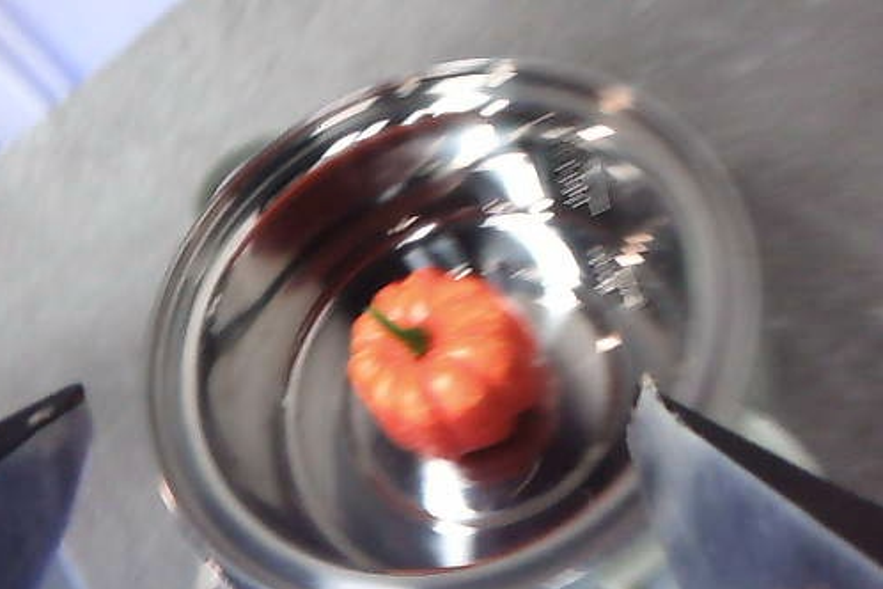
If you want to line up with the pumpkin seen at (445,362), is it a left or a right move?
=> right
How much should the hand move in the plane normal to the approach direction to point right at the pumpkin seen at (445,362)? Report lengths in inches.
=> 1.3in to the right and 3.2in down
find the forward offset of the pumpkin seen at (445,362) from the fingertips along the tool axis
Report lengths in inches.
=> 6.3in
